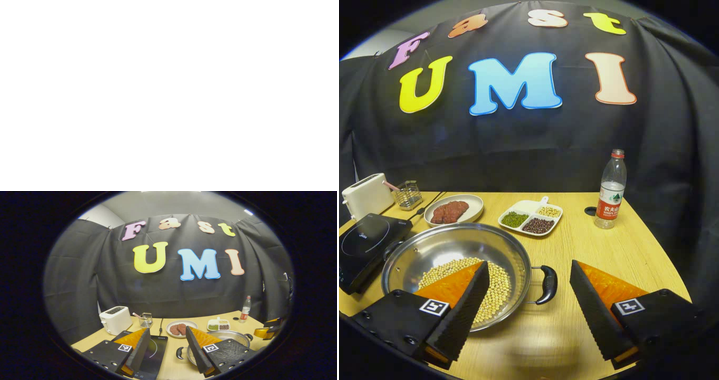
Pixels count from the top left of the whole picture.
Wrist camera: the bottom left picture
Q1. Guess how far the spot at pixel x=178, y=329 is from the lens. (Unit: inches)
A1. I'd estimate 18.8 in.

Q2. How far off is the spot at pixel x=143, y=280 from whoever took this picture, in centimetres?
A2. Estimated at 73.2 cm.

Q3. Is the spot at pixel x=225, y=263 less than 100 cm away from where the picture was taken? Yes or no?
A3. yes

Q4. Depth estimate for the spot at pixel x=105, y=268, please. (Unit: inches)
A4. It's about 29.5 in away.

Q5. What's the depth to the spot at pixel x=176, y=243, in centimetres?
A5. Its depth is about 68.7 cm.

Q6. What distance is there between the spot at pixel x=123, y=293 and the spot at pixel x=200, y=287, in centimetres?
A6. My estimate is 73.5 cm.

